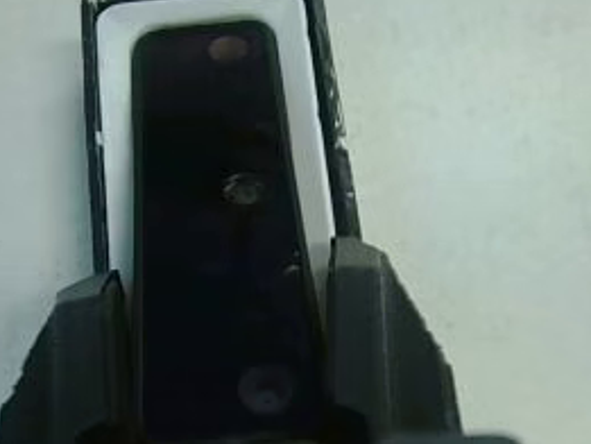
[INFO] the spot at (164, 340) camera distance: 105 millimeters.
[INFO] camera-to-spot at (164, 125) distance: 125 millimeters.
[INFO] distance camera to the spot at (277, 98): 129 millimeters.
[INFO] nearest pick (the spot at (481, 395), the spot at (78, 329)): The spot at (78, 329).
